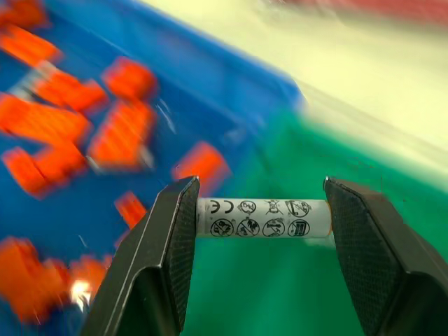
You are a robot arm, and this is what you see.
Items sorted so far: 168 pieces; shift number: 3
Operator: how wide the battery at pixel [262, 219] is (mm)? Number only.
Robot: 13
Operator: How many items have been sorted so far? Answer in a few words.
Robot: 168 pieces
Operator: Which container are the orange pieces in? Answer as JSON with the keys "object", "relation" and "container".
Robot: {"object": "orange pieces", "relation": "in", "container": "blue bin"}
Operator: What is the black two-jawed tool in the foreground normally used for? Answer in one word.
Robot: Gripping
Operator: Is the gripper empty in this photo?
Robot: No, the gripper is holding something between its jaws.
